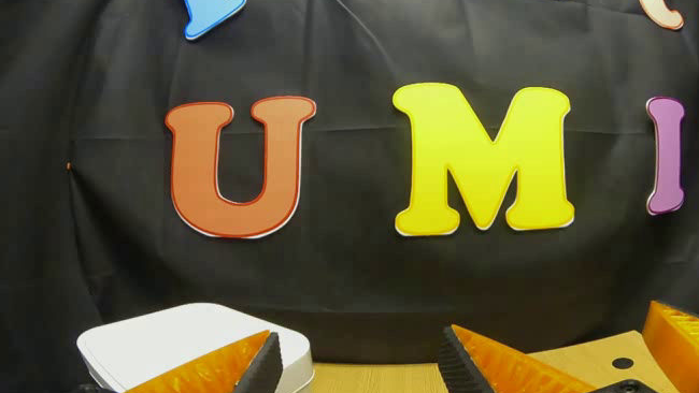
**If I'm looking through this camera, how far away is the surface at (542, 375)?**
Close to 86 millimeters.

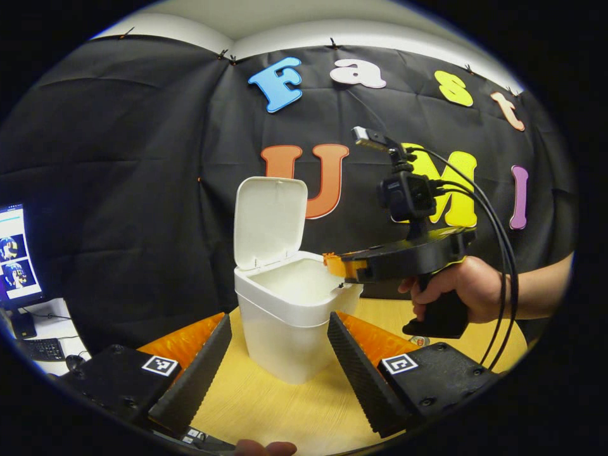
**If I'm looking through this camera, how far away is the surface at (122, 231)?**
Close to 493 millimeters.

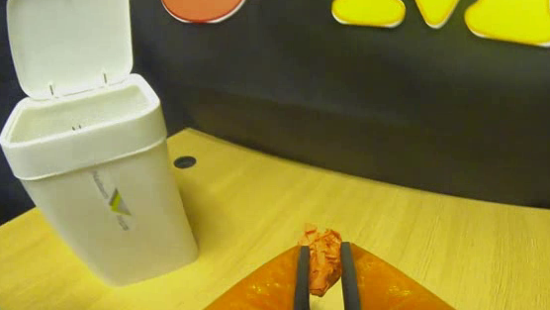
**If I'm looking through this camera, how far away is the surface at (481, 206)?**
Close to 544 millimeters.

